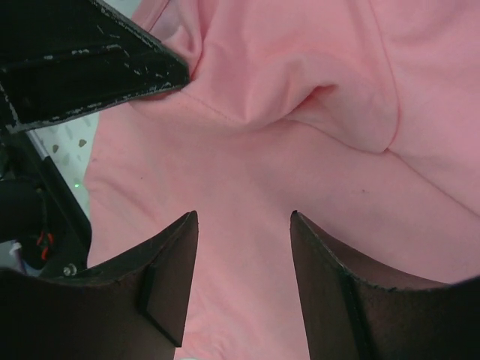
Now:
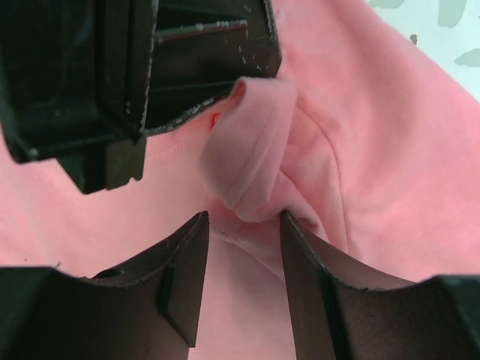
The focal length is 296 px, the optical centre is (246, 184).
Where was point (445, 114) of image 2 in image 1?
out of view
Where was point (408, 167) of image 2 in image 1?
out of view
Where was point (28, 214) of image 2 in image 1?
[135, 144]
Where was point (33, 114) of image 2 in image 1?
moved
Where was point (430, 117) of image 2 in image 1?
out of view
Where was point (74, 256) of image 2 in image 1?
[171, 169]
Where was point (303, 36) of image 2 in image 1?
out of view
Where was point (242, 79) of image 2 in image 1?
moved
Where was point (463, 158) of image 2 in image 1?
out of view
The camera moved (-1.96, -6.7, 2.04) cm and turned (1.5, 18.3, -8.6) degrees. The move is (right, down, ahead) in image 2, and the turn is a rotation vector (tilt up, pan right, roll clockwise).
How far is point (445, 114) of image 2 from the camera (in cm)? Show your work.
Same point in image 1: out of view, so can't triangulate
Estimated depth ≈ 14.3 cm
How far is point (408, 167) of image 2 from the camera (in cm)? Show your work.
Same point in image 1: out of view, so can't triangulate
Estimated depth ≈ 14.6 cm
